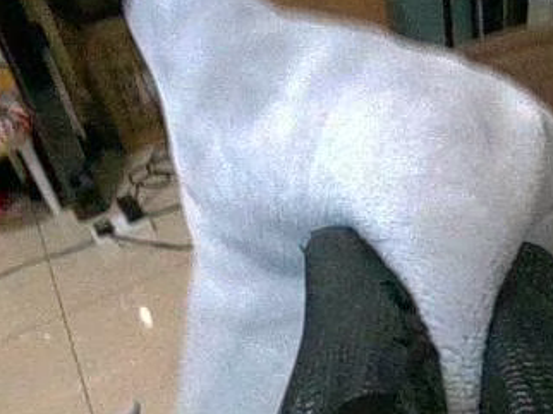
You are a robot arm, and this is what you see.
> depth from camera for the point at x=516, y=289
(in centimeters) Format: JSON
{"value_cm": 7.0}
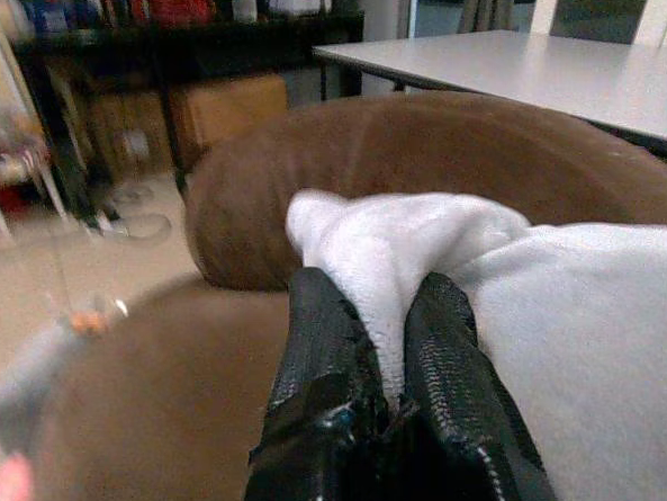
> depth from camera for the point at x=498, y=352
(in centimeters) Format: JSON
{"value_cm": 8.8}
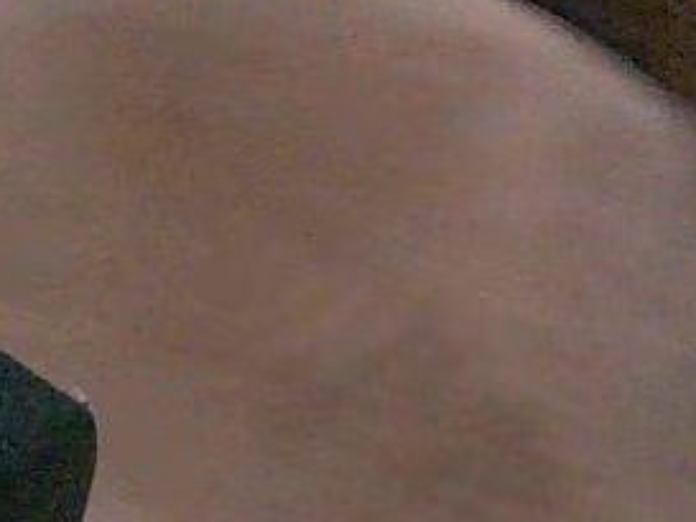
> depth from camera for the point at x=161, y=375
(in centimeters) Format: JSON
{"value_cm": 42.1}
